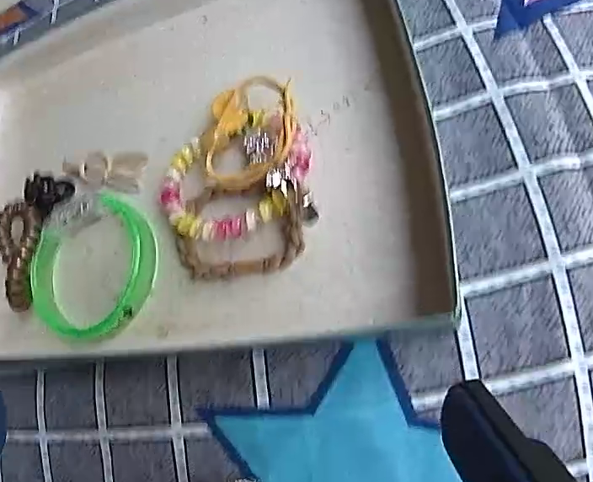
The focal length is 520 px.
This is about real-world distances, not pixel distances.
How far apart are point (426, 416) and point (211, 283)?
0.11m

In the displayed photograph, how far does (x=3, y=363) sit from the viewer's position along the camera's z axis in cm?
24.1

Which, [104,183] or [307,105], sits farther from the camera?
[104,183]

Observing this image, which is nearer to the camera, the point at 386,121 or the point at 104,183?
the point at 386,121

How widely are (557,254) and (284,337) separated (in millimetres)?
111

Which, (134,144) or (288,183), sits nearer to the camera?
(288,183)

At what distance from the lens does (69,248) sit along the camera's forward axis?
0.864ft

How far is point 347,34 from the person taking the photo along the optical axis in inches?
9.57

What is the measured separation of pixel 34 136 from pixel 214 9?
0.14m

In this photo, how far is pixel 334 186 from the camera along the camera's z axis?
0.22 metres

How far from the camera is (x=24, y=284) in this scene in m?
0.24

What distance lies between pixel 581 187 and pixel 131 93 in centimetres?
24.0

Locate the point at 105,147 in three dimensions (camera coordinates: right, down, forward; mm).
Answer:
(-107, -53, 277)

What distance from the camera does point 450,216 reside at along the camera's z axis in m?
0.17

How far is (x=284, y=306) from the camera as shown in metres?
0.21

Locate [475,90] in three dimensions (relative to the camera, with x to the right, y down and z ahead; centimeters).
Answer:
(8.1, -6.6, 21.5)

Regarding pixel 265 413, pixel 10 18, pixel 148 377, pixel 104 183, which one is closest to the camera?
pixel 265 413

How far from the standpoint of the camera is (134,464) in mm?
219

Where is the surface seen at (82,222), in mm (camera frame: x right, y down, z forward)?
(-113, -10, 258)

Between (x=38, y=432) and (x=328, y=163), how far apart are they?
0.20m

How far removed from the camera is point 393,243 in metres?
0.21

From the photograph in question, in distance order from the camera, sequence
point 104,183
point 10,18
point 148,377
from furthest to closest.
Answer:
point 10,18 > point 104,183 > point 148,377

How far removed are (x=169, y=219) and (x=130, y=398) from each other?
89 millimetres
